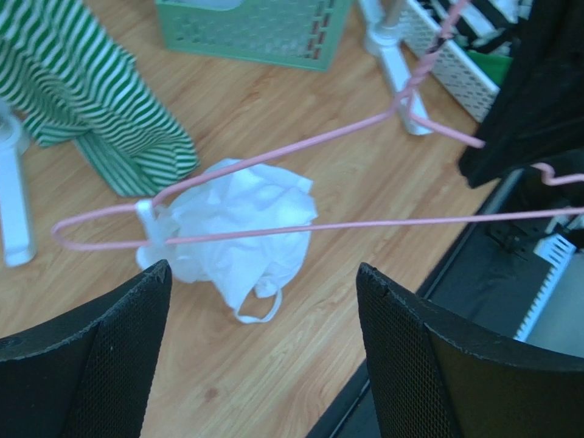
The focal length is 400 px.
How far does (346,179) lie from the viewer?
578 millimetres

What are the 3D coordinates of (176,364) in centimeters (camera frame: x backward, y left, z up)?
(-46.5, 14.0, -17.6)

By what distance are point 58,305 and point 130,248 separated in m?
0.109

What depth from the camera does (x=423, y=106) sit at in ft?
2.099

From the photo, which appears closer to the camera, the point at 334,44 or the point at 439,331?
the point at 439,331

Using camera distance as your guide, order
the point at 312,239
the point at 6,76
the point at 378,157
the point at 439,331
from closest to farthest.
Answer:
the point at 439,331, the point at 6,76, the point at 312,239, the point at 378,157

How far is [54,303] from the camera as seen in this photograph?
1.526ft

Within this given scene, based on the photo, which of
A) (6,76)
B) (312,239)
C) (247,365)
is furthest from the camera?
(312,239)

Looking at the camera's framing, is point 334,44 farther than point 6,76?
Yes

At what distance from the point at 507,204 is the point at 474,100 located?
0.528 ft

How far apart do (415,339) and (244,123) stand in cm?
52.7

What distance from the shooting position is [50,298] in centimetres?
46.6

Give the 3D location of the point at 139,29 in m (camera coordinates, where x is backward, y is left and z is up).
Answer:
(-0.607, 0.242, 0.299)

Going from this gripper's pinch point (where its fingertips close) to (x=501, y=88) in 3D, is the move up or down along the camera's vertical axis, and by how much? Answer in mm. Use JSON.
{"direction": "up", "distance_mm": 91}

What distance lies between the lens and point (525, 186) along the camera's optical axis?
586mm

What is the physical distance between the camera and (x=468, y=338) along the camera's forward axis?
0.275 feet

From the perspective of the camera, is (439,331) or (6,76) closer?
(439,331)

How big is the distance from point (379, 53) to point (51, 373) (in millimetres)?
673

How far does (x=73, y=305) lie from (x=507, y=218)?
1.945 feet

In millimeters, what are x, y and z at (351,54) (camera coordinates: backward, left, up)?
(-651, -95, 268)

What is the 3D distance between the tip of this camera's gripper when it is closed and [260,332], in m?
0.366

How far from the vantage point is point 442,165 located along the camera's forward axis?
0.610m

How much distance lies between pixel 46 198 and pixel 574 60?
0.557m

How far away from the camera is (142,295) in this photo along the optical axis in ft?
0.370

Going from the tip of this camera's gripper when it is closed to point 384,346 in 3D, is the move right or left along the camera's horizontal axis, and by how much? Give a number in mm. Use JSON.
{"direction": "right", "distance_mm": 38}

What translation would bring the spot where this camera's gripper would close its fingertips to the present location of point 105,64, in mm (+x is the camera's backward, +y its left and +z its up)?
(-194, 156, 159)

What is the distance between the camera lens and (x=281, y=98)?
1.987ft
